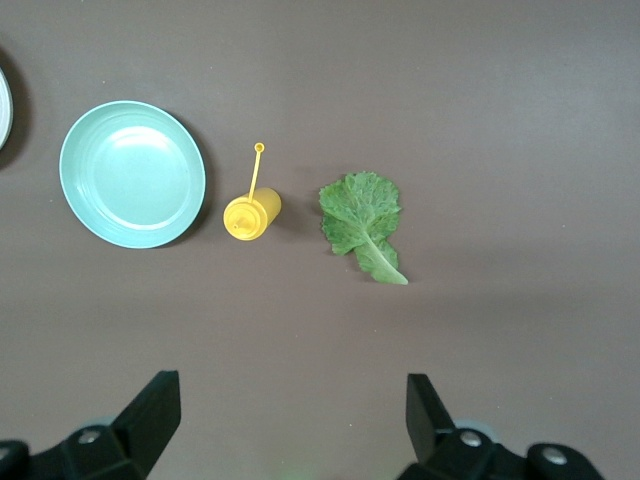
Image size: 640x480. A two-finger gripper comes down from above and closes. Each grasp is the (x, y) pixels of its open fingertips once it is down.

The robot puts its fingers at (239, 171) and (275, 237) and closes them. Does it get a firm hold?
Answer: Yes

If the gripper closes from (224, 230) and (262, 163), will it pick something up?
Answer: Yes

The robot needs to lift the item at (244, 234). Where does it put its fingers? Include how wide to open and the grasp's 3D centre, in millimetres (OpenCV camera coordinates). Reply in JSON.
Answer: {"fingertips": [[218, 214], [279, 214]], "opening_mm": 68, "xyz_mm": [-83, -31, 434]}

